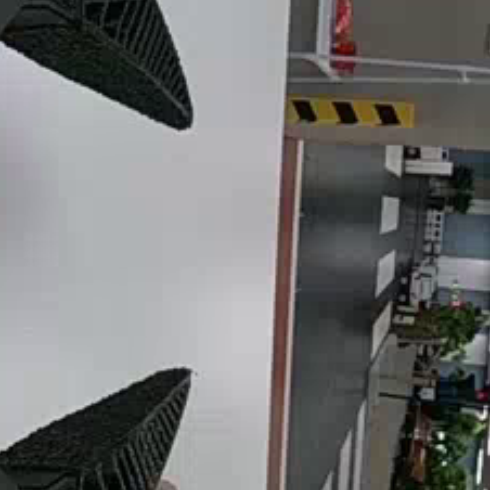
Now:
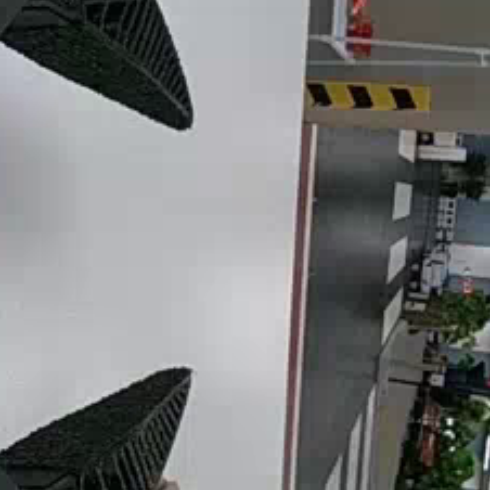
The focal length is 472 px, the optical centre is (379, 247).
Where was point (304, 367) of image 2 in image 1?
[293, 383]
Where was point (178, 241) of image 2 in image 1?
[157, 264]
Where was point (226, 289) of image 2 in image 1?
[207, 310]
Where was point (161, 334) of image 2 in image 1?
[140, 357]
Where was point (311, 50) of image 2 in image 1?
[293, 67]
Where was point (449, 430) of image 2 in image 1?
[441, 444]
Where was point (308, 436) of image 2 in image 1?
[298, 454]
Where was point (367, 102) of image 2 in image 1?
[352, 118]
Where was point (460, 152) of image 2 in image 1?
[447, 166]
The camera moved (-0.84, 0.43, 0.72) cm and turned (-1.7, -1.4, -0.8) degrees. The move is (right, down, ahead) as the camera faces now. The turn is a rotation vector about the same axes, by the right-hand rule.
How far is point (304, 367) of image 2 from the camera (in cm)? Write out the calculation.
In image 1: (293, 383)
Lens distortion: small
With the camera's turn undone = (293, 383) rotated by (1.7, 1.4, 0.8) degrees = (304, 366)
Disparity in y = 366 - 367 = -1 px, too small to triangulate
Estimated depth ≈ 348.8 cm
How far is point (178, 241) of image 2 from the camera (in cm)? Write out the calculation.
In image 1: (157, 264)
Lens distortion: small
With the camera's turn undone = (157, 264) rotated by (1.7, 1.4, 0.8) degrees = (171, 247)
Disparity in x = 171 - 178 = -7 px, too small to triangulate
Estimated depth ≈ 33.0 cm
